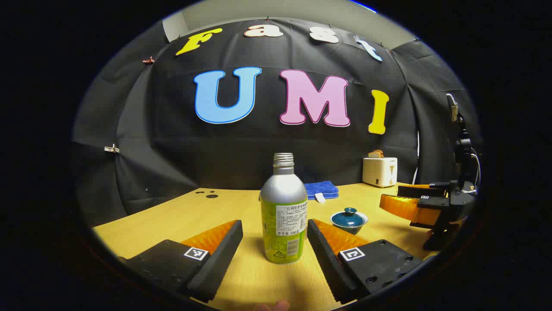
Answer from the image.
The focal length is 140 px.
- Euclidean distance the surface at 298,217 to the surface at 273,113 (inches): 19
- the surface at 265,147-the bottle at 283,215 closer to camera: bottle at 283,215
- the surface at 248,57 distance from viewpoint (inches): 18
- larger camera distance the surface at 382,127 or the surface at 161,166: surface at 382,127
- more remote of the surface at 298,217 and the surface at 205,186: surface at 205,186
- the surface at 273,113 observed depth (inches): 21
